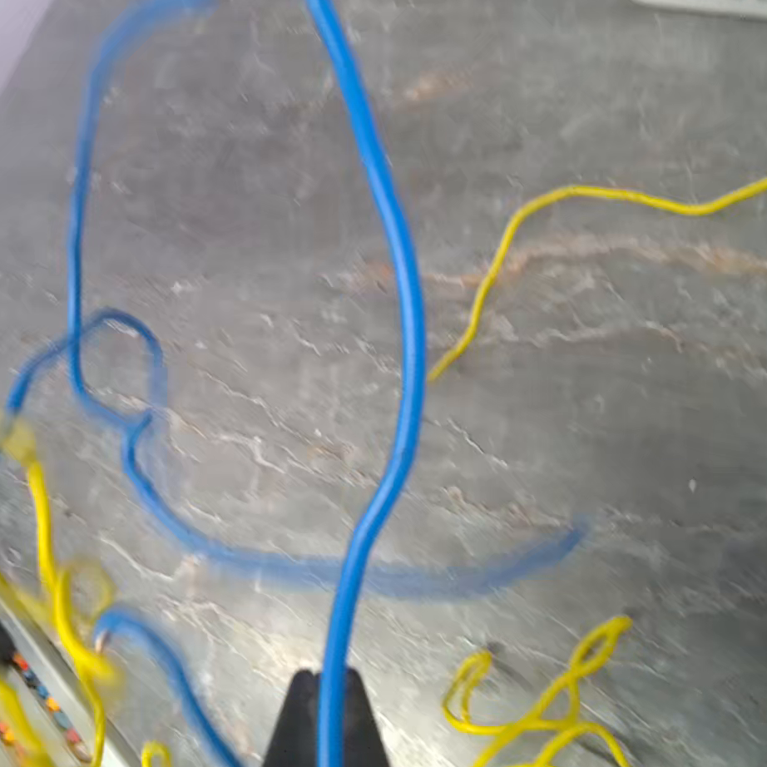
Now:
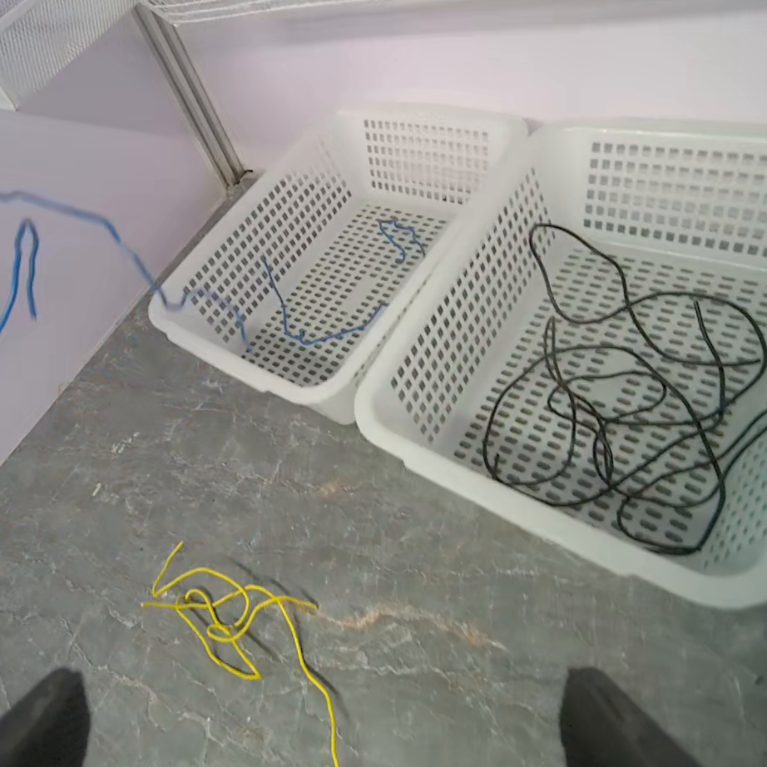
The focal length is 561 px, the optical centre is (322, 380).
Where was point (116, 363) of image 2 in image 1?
[78, 5]
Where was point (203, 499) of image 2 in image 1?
[219, 151]
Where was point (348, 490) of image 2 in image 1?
[456, 80]
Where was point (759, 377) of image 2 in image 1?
out of view
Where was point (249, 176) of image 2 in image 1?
out of view
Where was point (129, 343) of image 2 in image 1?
out of view
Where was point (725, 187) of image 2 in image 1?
out of view
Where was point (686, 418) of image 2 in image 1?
out of view
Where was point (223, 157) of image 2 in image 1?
out of view
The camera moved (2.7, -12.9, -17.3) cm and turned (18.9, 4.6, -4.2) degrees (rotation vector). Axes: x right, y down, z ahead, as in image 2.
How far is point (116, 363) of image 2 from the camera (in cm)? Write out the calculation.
In image 1: (78, 5)
Lens distortion: small, but non-square pixels can throw off triangulation
Estimated depth ≈ 71.7 cm
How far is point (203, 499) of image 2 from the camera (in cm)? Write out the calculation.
In image 1: (219, 151)
Lens distortion: small, but non-square pixels can throw off triangulation
Estimated depth ≈ 54.8 cm
